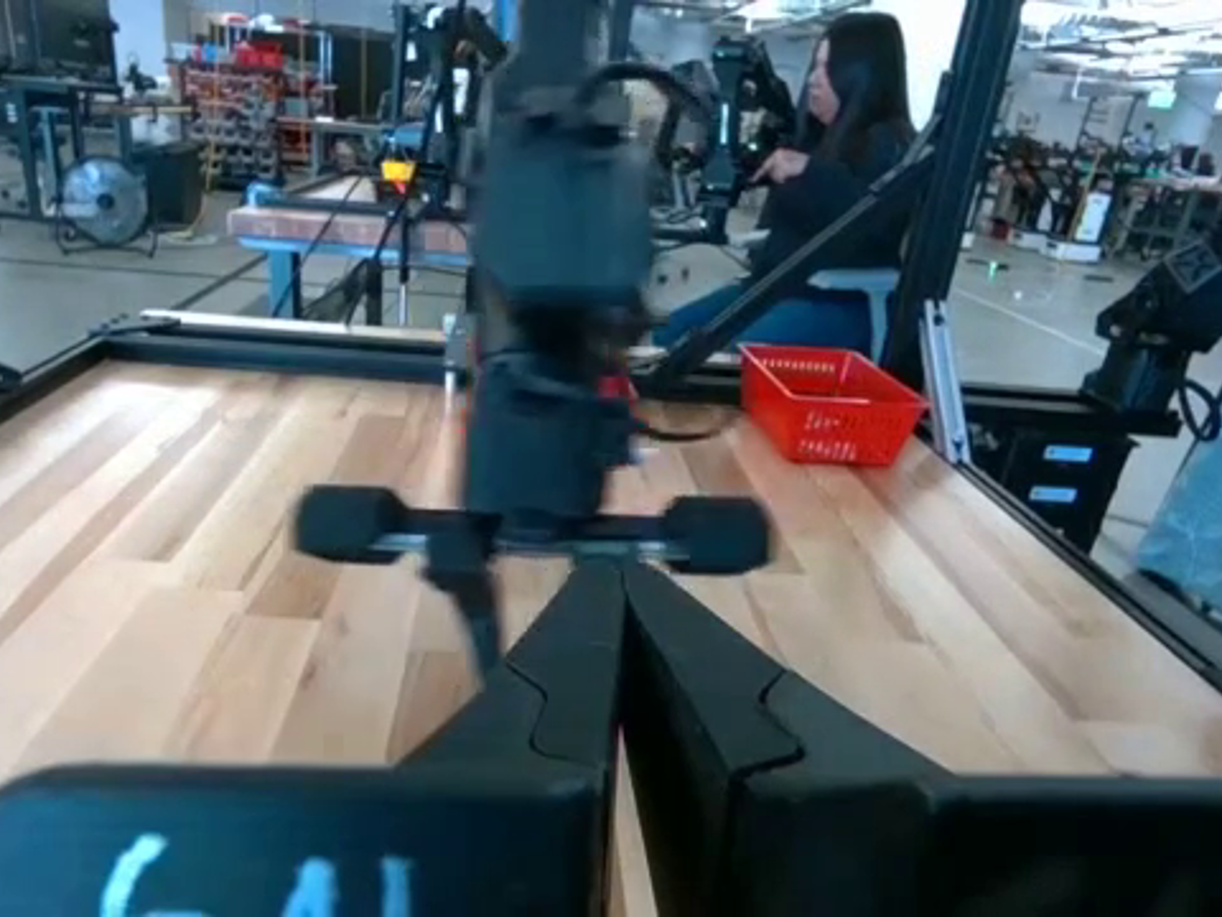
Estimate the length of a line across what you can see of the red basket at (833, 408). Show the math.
Physical size ~ 14.2 cm
Edges: (744, 401), (922, 411)
Size in pixels = sqrt((922 - 744)**2 + (411 - 401)**2) = 178 px
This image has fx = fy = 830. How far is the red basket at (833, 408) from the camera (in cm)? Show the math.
Depth = focal length * physical size / size in pixels = 830 * 14.2 / 178 = 66.2 cm
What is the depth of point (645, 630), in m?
0.085
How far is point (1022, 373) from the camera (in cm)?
226.9
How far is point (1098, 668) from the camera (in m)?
0.418
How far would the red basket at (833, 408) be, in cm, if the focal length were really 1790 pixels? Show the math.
Depth = focal length * physical size / size in pixels = 1790 * 14.2 / 178 = 142.8 cm
